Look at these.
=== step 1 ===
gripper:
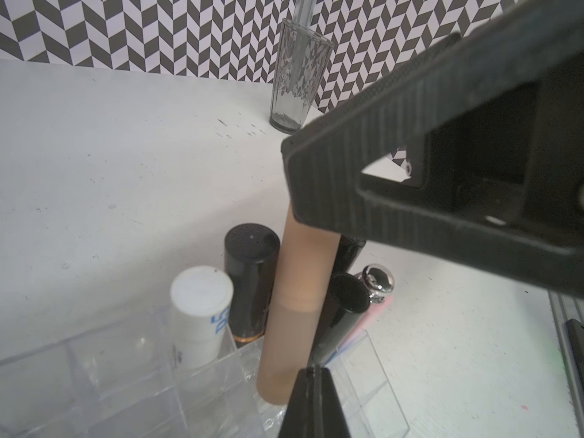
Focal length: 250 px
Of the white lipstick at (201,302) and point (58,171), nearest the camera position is the white lipstick at (201,302).
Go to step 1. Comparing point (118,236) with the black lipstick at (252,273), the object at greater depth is point (118,236).
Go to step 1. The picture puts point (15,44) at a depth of 343 millimeters.
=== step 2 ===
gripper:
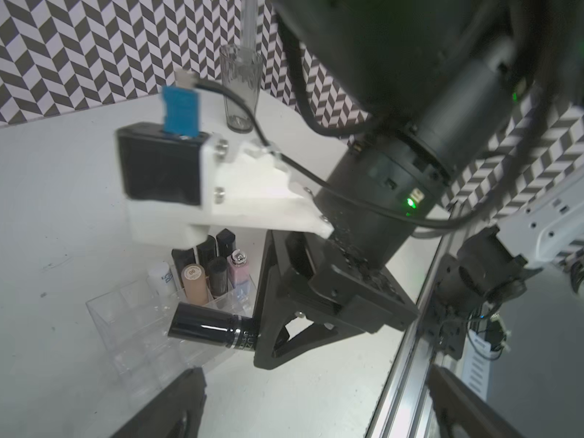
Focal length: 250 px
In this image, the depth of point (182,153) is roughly 100 millimeters.
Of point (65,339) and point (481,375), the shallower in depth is point (65,339).
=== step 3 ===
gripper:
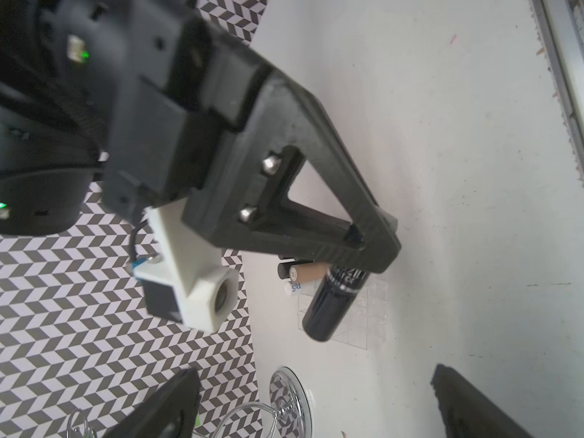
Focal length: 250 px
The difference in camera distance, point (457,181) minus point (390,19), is -63 millimeters.
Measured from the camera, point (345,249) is 106 millimeters away.
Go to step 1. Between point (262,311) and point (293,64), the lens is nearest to point (262,311).
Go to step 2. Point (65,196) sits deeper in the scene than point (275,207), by 278 millimeters.
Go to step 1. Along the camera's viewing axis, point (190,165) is 299 millimeters out.
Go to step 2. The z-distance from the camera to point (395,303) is 111 millimeters.
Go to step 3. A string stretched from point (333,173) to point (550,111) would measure 202 millimeters.
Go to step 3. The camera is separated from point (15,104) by 117 millimeters.
